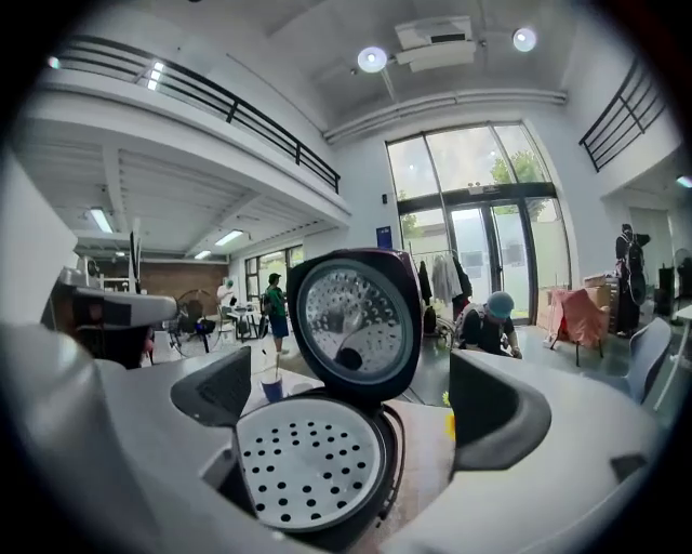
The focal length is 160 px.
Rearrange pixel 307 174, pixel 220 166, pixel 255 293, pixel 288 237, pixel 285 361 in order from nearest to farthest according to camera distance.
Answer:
pixel 220 166, pixel 307 174, pixel 285 361, pixel 288 237, pixel 255 293

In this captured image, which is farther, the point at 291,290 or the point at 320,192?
the point at 320,192

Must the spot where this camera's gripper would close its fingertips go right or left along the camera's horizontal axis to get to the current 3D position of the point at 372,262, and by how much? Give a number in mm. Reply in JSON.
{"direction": "right", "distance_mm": 45}

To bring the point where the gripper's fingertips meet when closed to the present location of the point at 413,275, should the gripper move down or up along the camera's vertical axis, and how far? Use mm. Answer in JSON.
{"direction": "up", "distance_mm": 52}

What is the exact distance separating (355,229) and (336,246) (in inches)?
22.75

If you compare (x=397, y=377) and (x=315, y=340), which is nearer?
(x=397, y=377)

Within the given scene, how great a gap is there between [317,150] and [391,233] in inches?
99.52

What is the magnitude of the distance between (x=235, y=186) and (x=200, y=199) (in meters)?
0.802

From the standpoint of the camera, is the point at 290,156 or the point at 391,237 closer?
the point at 290,156

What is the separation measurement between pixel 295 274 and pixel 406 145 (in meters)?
4.501

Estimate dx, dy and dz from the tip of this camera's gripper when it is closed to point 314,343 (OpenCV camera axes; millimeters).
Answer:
(-59, 92, 219)

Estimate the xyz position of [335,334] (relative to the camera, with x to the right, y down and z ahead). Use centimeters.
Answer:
(-1.9, 11.5, 30.1)

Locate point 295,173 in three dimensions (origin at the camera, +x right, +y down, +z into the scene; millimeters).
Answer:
(-702, -1415, 2035)

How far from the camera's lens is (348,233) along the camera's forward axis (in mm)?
3624

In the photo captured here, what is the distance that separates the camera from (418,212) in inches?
123.64

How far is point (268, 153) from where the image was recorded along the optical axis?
5.329 feet

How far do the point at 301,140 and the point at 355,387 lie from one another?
3929 millimetres

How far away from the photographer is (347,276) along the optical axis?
26.6 centimetres

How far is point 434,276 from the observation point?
9.051ft

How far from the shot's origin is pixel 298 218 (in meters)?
3.580

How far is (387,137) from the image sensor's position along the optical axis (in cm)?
321.9

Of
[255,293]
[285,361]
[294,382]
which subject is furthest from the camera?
[255,293]

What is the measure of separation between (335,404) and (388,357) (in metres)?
0.129

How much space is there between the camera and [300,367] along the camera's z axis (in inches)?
95.66

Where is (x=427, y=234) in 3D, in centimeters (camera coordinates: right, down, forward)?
(166.2, -81.9, 307.9)

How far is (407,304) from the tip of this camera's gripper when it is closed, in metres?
0.140

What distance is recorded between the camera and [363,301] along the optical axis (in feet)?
0.849
